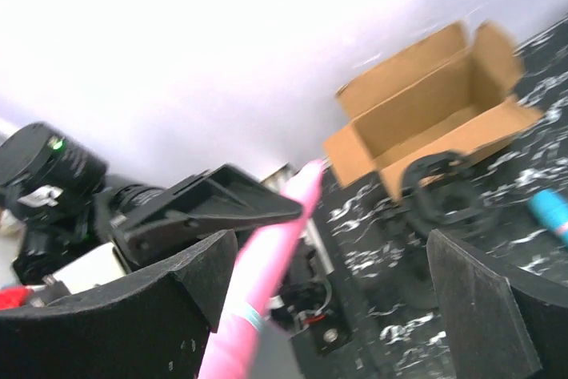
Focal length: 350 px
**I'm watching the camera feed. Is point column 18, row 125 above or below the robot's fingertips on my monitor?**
Above.

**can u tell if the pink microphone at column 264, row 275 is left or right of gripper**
Left.

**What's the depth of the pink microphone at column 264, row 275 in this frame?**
223mm.

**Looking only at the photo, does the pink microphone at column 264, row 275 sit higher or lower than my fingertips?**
Lower.

